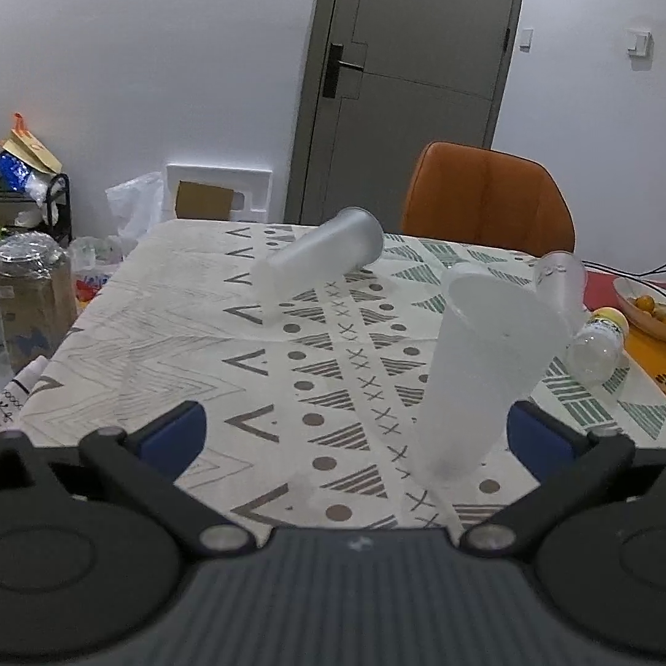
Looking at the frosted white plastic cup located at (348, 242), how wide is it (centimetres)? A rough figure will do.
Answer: approx. 6 cm
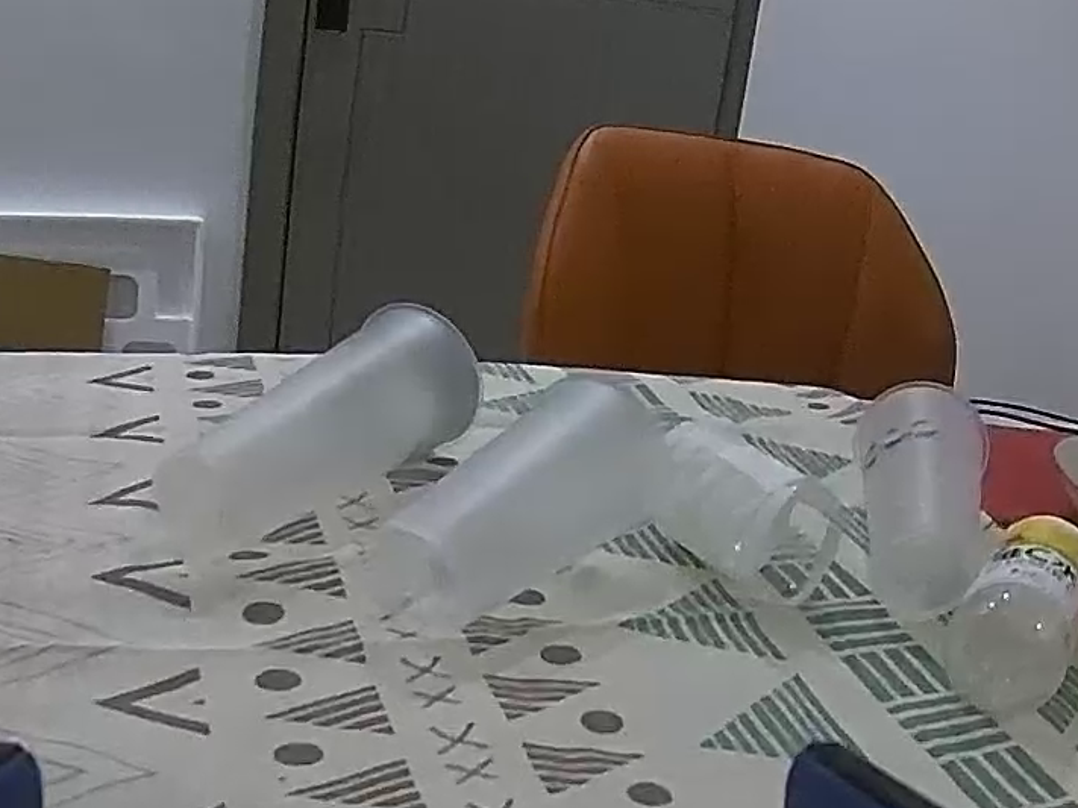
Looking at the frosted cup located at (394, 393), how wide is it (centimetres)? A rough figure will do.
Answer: approx. 6 cm
